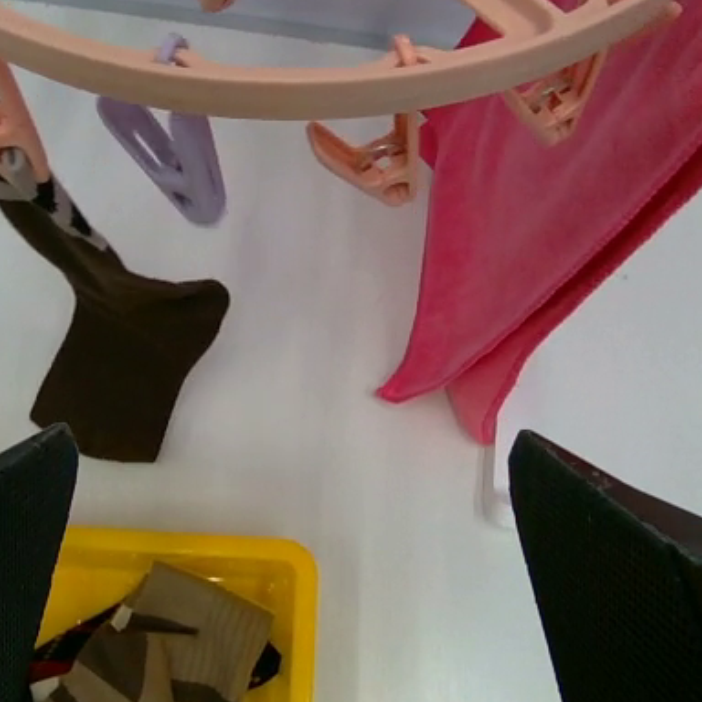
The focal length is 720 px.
Is the plain pink-red cloth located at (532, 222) sitting left or right of the fingertips? Reply in plain English.
For alignment with the plain pink-red cloth, the direction of travel is right.

What's the forward offset of the plain pink-red cloth from the fingertips along the tool axis? Reply in plain English.
To be level with the plain pink-red cloth, the gripper must still advance 0.212 metres.

Report the distance the yellow bin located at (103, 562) lies ahead of the fingertips along the gripper's heading. Reply in plain English.
Along where the gripper points, the separation between its tips and the yellow bin is 0.090 metres.

The yellow bin sideways from the fingers: how far? Reply in plain English.
Compared with the fingertips, the yellow bin sits off to the side by 0.111 metres to the left.

